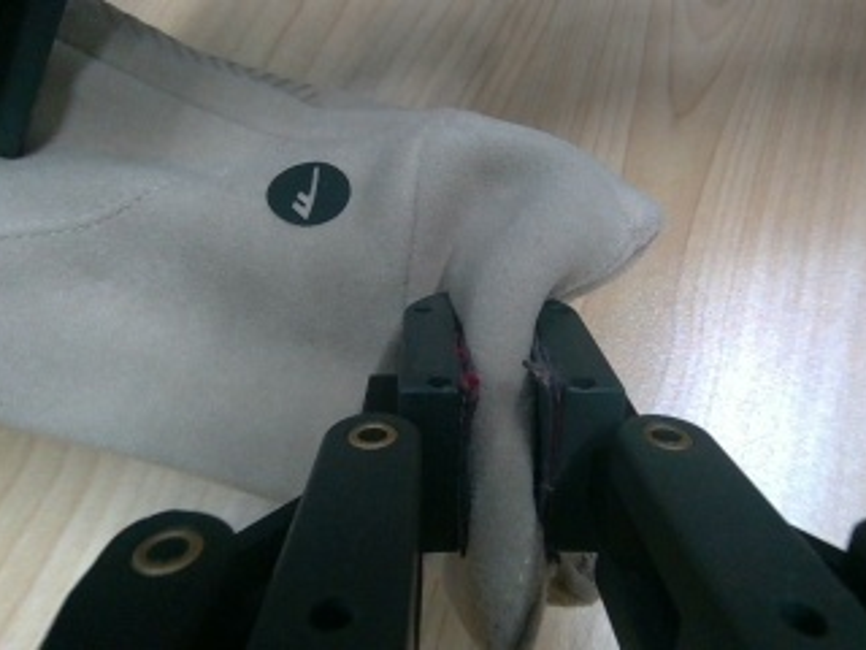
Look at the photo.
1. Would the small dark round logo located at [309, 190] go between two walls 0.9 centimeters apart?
No.
